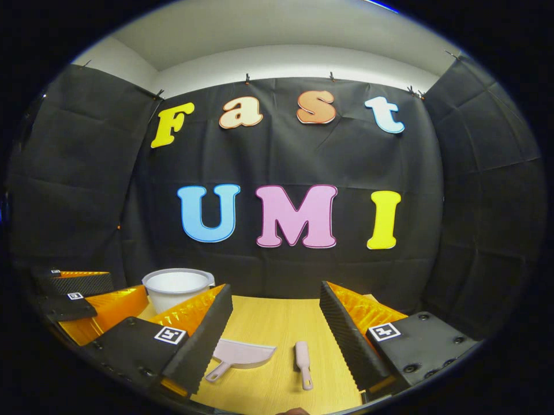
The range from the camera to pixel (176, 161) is 782 millimetres.
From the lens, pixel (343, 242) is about 691 millimetres away.
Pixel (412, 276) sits 637 millimetres from the camera.
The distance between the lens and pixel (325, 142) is 709 millimetres.
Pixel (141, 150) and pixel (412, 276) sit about 1613 millimetres from each other.
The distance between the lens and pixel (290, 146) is 721 millimetres.
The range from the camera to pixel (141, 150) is 804 millimetres.
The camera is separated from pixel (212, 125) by 770 millimetres.
